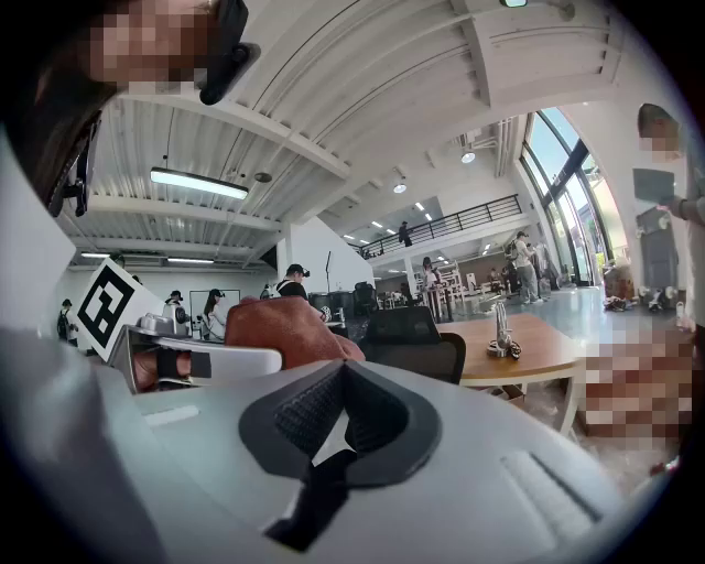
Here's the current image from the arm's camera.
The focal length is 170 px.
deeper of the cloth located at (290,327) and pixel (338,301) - pixel (338,301)
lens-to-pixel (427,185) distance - 6.0m
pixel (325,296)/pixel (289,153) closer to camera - pixel (289,153)
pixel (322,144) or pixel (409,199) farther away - pixel (409,199)
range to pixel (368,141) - 1.7m
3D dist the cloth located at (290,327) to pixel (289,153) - 2.4m
